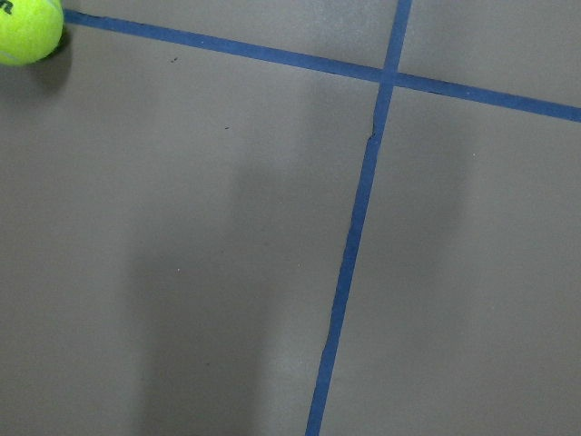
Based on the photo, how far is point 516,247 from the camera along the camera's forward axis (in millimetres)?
304

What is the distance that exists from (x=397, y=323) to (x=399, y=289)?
25 mm

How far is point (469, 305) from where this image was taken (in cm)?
30.6

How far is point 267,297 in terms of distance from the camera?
31.2 cm

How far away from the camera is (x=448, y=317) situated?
30.6cm

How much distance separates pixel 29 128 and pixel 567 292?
0.42m

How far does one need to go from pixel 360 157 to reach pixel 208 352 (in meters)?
0.18

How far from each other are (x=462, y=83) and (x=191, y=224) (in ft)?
0.74

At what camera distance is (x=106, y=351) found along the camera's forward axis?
317mm

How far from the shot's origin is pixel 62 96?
0.32m

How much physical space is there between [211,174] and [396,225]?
0.14 meters

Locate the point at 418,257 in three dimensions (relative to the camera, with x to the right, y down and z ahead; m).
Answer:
(0.093, 0.030, 0.307)

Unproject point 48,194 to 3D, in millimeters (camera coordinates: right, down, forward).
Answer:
(-185, -17, 320)

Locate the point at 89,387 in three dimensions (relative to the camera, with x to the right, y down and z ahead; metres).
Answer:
(-0.153, 0.130, 0.318)

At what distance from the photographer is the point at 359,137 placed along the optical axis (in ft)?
1.02

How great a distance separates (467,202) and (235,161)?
6.79 inches

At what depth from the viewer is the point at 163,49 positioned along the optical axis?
1.036 feet

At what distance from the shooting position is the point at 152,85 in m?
0.32
